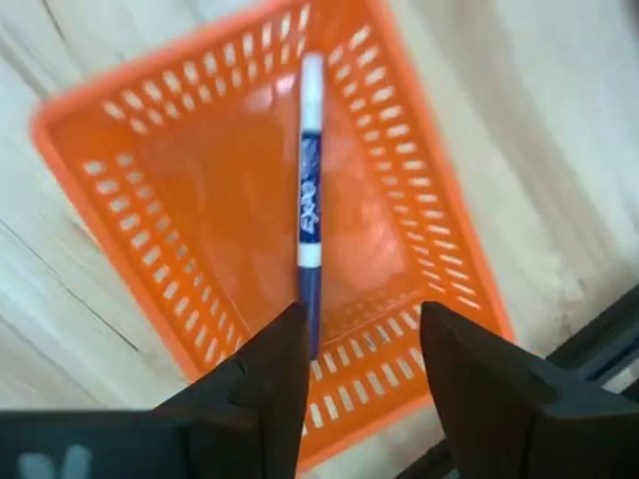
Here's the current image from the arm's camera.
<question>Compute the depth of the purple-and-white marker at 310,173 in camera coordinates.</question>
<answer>18.2 centimeters.</answer>
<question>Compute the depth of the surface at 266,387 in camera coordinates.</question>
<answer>6.4 centimeters.</answer>
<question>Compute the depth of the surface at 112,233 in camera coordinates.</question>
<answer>13.4 centimeters.</answer>
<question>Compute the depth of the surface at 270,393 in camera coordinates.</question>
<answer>6.3 centimeters.</answer>
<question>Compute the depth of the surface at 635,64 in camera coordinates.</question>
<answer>20.7 centimeters.</answer>
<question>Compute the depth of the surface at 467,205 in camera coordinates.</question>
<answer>20.9 centimeters.</answer>
